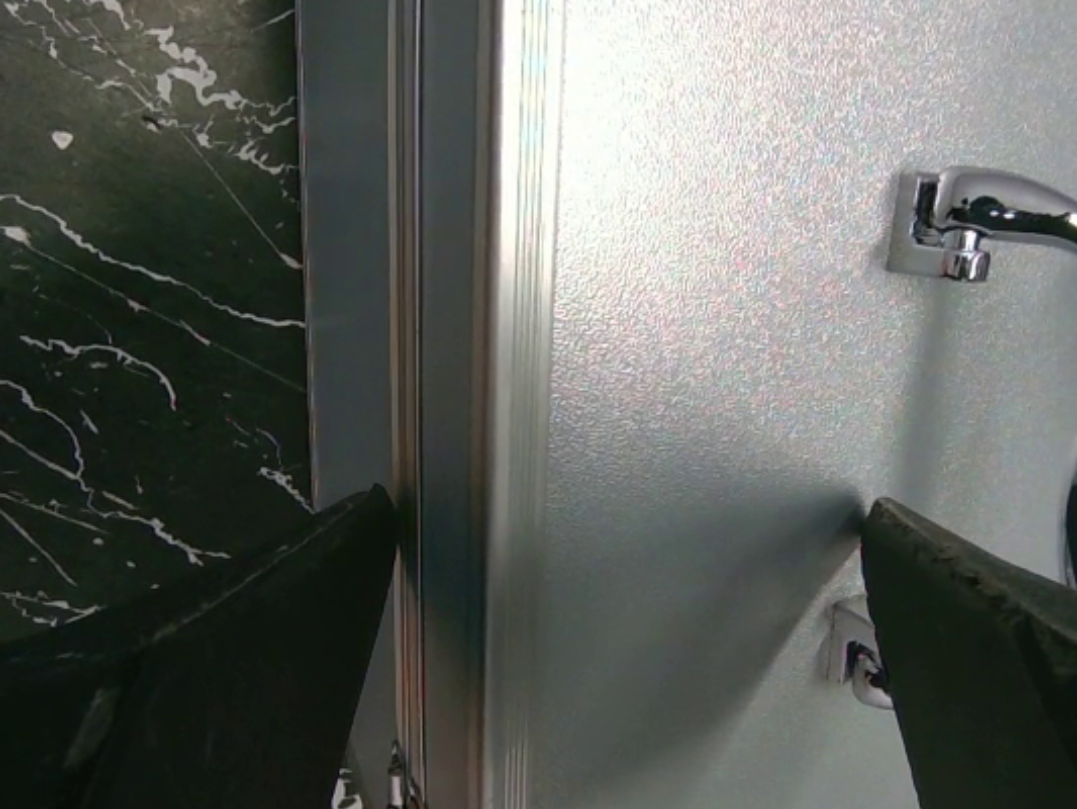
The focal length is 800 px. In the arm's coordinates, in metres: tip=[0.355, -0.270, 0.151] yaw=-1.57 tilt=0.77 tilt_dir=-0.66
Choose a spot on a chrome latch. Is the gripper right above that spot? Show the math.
Chrome latch: pixel (855, 664)
Spot straight below the gripper: (622, 512)
Gap right in the image: about 0.037 m
Gap up in the image: about -0.029 m
Image right, in the arm's axes = (cos(yaw), sin(yaw)) = (cos(-1.57), sin(-1.57)) = (0.001, -1.000)
Image up, in the arm's axes = (-sin(yaw), cos(yaw)) = (1.000, 0.001)
Move = gap right * image right + gap up * image up = 0.037 * (0.001, -1.000) + (-0.029) * (1.000, 0.001) = (-0.029, -0.037) m
New position = tip + move = (0.355, -0.270) + (-0.029, -0.037) = (0.326, -0.307) m
Length of the move = sqrt((-0.029)^2 + (-0.037)^2) = 0.047 m
Lined up (within 0.02 m)? 0.047 >= 0.02, so no
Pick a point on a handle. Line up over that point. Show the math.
Handle: pixel (954, 209)
Spot straight below the gripper: (622, 512)
Gap right in the image: about 0.049 m
Gap up in the image: about 0.056 m
Image right, in the arm's axes = (cos(yaw), sin(yaw)) = (cos(-1.57), sin(-1.57)) = (0.001, -1.000)
Image up, in the arm's axes = (-sin(yaw), cos(yaw)) = (1.000, 0.001)
Move = gap right * image right + gap up * image up = 0.049 * (0.001, -1.000) + 0.056 * (1.000, 0.001) = (0.056, -0.049) m
New position = tip + move = (0.355, -0.270) + (0.056, -0.049) = (0.411, -0.319) m
Length of the move = sqrt(0.056^2 + (-0.049)^2) = 0.074 m
Lined up before the move (within 0.02 m)? 0.074 >= 0.02, so no
